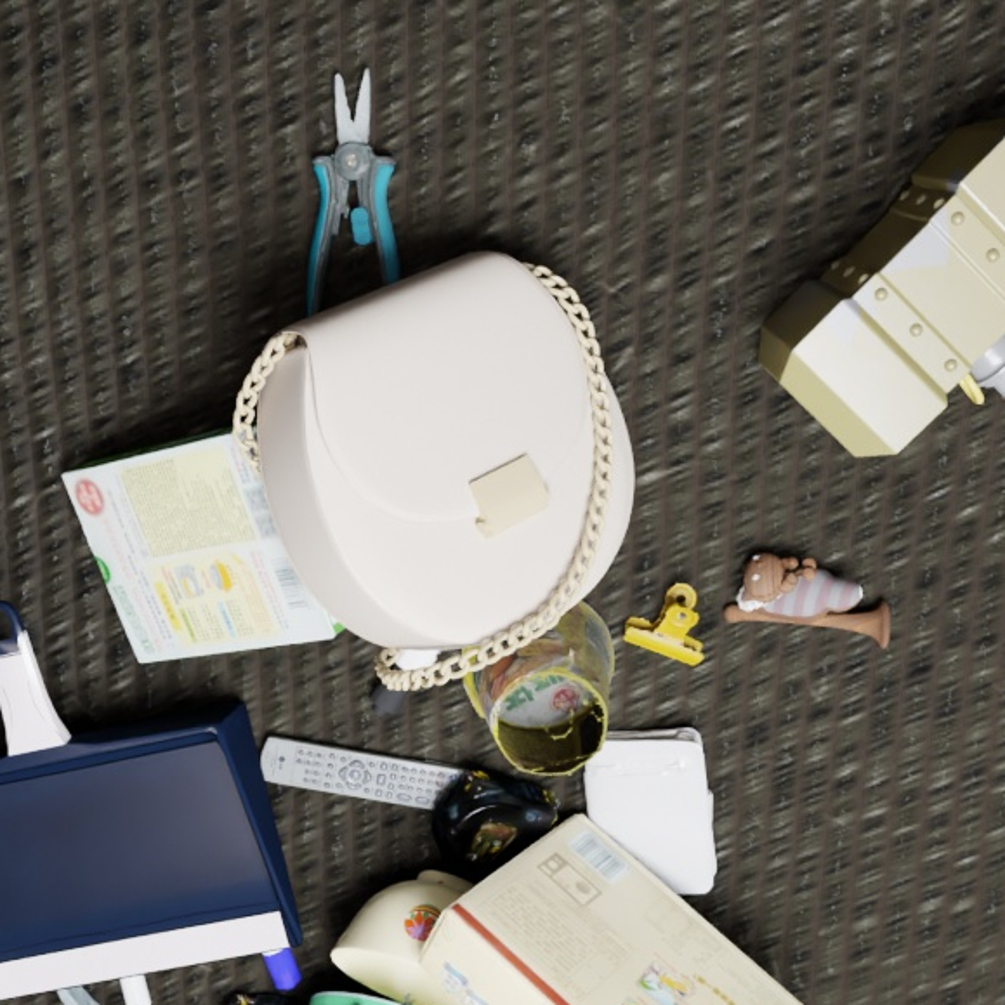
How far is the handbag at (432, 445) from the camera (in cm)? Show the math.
Edge pixels: (368, 293), (528, 644)
Real size across the view ≈ 22.1 cm
Size in the image = sqrt((528 - 368)^2 + (644 - 293)^2) = 386 px
Focal length ≈ 1590 px
Depth = focal length * real size / size in the image = 1590 * 22.1 / 386 = 91.0 cm
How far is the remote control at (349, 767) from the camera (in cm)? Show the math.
Edge pixels: (260, 757), (445, 789)
Real size across the view ≈ 12.5 cm
Size in the image = sqrt((445 - 260)^2 + (789 - 757)^2) = 188 px
Depth = focal length * real size / size in the image = 1590 * 12.5 / 188 = 105.7 cm
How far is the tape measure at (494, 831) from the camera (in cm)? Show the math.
Edge pixels: (443, 866), (549, 790)
Real size across the view ≈ 8.6 cm
Size in the image = sqrt((549 - 443)^2 + (866 - 790)^2) = 130 px
Depth = focal length * real size / size in the image = 1590 * 8.6 / 130 = 105.2 cm
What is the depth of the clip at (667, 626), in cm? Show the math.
Edge pixels: (684, 582), (684, 665)
Real size across the view ≈ 5.3 cm
Size in the image = 665 - 582 = 83 px
Depth = focal length * real size / size in the image = 1590 * 5.3 / 83 = 101.5 cm
